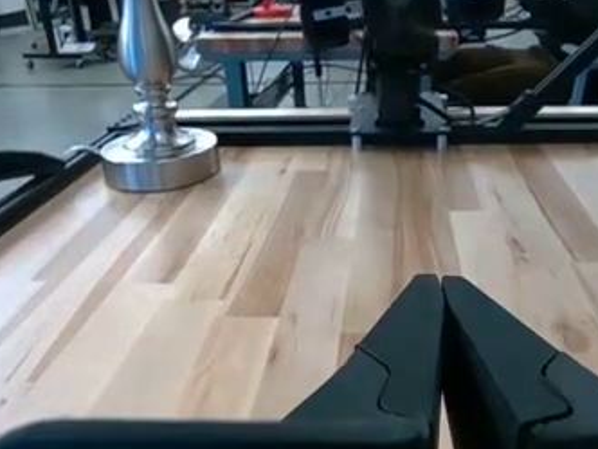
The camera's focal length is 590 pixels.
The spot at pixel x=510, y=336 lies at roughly 7.6 centimeters from the camera.
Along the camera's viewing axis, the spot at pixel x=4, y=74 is 476.2 centimeters out.
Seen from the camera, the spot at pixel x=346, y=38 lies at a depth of 58.2 centimeters.
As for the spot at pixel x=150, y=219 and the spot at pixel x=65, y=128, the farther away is the spot at pixel x=65, y=128.
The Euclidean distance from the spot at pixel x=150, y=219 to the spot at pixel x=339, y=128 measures 26.9 centimeters.
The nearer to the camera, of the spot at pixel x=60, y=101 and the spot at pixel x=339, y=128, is the spot at pixel x=339, y=128.
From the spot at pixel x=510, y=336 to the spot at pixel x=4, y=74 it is 531.0 centimeters.
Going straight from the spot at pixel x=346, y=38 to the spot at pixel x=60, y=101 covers 400.7 centimeters.
